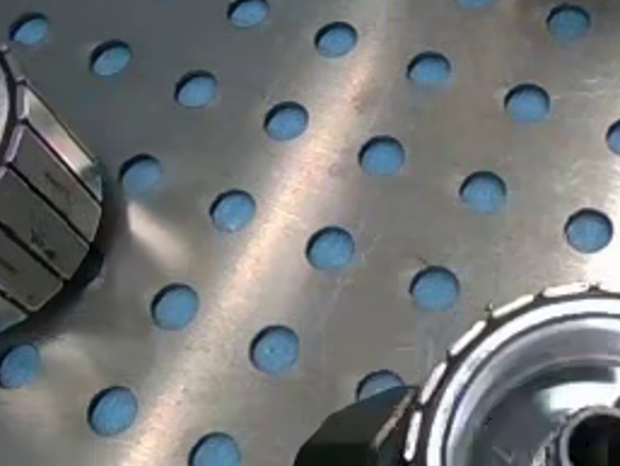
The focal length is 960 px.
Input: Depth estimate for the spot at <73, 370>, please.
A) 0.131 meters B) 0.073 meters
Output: A
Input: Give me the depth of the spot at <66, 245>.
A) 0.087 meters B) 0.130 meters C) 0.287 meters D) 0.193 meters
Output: B
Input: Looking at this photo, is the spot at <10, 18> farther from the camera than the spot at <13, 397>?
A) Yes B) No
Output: A
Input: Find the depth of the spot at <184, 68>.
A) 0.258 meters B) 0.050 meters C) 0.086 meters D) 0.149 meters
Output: D
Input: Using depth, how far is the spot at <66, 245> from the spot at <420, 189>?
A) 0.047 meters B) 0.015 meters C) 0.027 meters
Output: A
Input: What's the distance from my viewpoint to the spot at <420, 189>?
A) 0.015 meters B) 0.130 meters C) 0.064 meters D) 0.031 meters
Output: B
